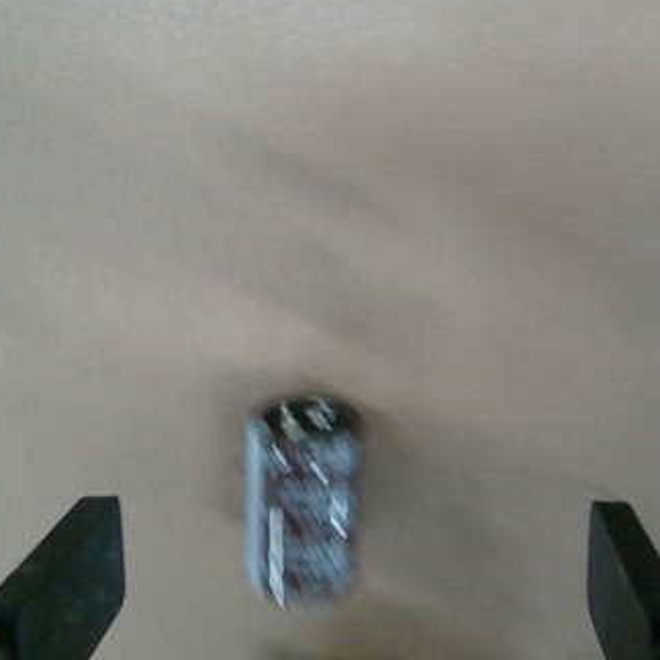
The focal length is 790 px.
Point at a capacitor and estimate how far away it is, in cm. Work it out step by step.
Position in the image: (303, 499)
Edge pixels: (304, 397), (304, 605)
Span in pixels = 605 - 397 = 208 px
Real span ≈ 5.4 cm
Distance from the camera = focal length · real span / span in pixels = 790 · 5.4 / 208 = 20.5 cm
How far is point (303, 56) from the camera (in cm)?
19.8
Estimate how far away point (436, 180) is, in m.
0.203
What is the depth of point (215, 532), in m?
0.232
